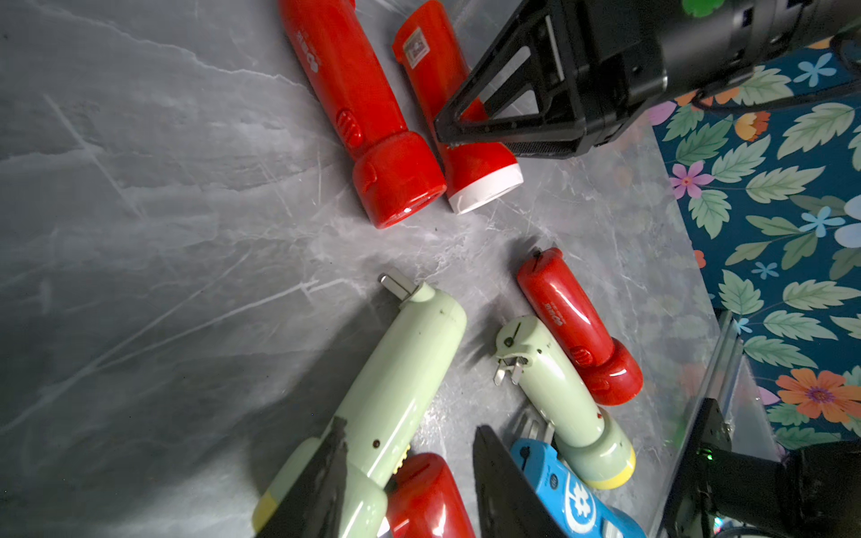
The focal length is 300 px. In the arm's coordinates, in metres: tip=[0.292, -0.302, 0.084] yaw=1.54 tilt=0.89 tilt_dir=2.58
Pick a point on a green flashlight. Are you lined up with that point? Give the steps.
Green flashlight: at (400, 368)
Where the gripper would land if lowered straight down: (372, 422)
Gap right in the picture ≈ 0.012 m
Gap up in the picture ≈ 0.019 m
Picture right, in the arm's axes = (cos(yaw), sin(yaw)) = (cos(1.54), sin(1.54)) = (0.031, 1.000)
Picture up, in the arm's axes = (-sin(yaw), cos(yaw)) = (-1.000, 0.031)
Move = gap right · picture right + gap up · picture up = 0.012 · (0.031, 1.000) + 0.019 · (-1.000, 0.031) = (-0.019, 0.013) m
New position = tip + move = (0.292, -0.302) + (-0.019, 0.013) = (0.273, -0.289) m
Length of the move = √((-0.019)² + 0.013²) = 0.023 m
Lined up (within 0.02 m)? 0.023 ≥ 0.02, so no
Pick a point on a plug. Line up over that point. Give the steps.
Plug: at (396, 284)
Where the gripper would land if lowered straight down: (372, 422)
Gap right in the picture ≈ 0.023 m
Gap up in the picture ≈ 0.062 m
Picture right, in the arm's axes = (cos(yaw), sin(yaw)) = (cos(1.54), sin(1.54)) = (0.031, 1.000)
Picture up, in the arm's axes = (-sin(yaw), cos(yaw)) = (-1.000, 0.031)
Move = gap right · picture right + gap up · picture up = 0.023 · (0.031, 1.000) + 0.062 · (-1.000, 0.031) = (-0.061, 0.025) m
New position = tip + move = (0.292, -0.302) + (-0.061, 0.025) = (0.231, -0.277) m
Length of the move = √((-0.061)² + 0.025²) = 0.066 m
Lined up to begin with (within 0.02 m)? 0.066 ≥ 0.02, so no
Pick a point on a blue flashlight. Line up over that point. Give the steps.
Blue flashlight: at (573, 498)
Where the gripper would land if lowered straight down: (372, 422)
Gap right in the picture ≈ 0.141 m
Gap up in the picture ≈ -0.056 m
Picture right, in the arm's axes = (cos(yaw), sin(yaw)) = (cos(1.54), sin(1.54)) = (0.031, 1.000)
Picture up, in the arm's axes = (-sin(yaw), cos(yaw)) = (-1.000, 0.031)
Move = gap right · picture right + gap up · picture up = 0.141 · (0.031, 1.000) + (-0.056) · (-1.000, 0.031) = (0.060, 0.139) m
New position = tip + move = (0.292, -0.302) + (0.060, 0.139) = (0.352, -0.163) m
Length of the move = √(0.060² + 0.139²) = 0.151 m
Lined up to begin with (within 0.02 m)? 0.151 ≥ 0.02, so no
